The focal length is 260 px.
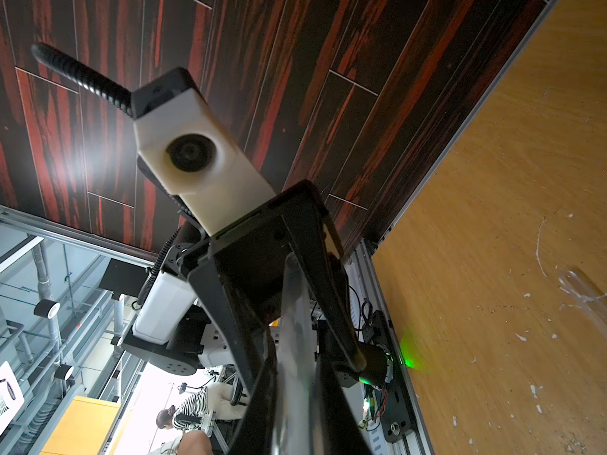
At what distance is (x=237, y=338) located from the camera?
0.395 feet

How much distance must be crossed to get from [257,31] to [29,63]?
459mm

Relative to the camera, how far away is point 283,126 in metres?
0.554

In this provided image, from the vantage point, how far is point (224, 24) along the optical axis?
44.8 cm

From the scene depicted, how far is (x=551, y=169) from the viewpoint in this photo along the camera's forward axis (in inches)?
12.86

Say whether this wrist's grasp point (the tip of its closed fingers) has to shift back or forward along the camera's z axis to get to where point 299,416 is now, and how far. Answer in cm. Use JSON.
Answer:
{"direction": "back", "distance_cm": 2.4}

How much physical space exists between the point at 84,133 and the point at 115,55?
194mm

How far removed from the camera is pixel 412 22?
0.460 metres

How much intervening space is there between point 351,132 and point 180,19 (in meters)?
0.378

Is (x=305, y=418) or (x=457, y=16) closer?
(x=305, y=418)

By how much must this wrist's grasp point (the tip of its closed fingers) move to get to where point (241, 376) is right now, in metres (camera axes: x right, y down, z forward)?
(-0.026, 0.016, 0.023)

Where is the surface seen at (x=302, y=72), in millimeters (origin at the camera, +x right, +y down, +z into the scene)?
(-3, -283, 497)

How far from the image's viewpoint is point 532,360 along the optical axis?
28.7 centimetres

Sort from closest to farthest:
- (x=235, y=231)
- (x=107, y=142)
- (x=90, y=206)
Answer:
(x=235, y=231)
(x=107, y=142)
(x=90, y=206)

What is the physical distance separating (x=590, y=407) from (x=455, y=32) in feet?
1.740

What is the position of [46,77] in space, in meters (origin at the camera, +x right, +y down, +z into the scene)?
(-0.520, -0.283, 0.489)

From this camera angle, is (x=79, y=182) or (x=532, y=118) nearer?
(x=532, y=118)

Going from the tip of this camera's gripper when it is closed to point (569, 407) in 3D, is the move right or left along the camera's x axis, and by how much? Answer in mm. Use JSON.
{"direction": "right", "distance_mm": 251}

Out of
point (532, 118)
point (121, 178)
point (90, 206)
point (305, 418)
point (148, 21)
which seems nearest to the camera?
point (305, 418)

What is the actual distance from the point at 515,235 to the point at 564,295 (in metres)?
0.087

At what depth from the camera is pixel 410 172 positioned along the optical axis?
2.026ft

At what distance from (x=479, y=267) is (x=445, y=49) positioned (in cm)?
37.7

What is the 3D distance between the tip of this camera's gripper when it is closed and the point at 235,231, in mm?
71

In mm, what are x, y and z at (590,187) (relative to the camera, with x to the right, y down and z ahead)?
(306, -40, 285)

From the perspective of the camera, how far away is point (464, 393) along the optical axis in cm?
34.4

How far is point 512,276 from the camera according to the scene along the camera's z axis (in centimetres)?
33.2
